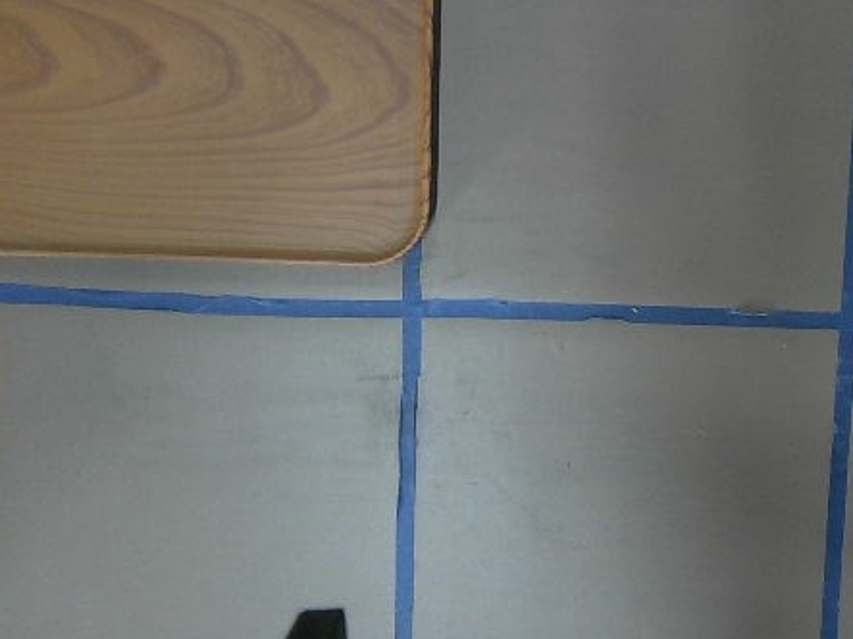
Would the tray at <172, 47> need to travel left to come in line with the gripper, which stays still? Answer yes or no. no
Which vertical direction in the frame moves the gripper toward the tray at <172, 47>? up
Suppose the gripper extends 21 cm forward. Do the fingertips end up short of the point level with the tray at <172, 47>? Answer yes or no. yes
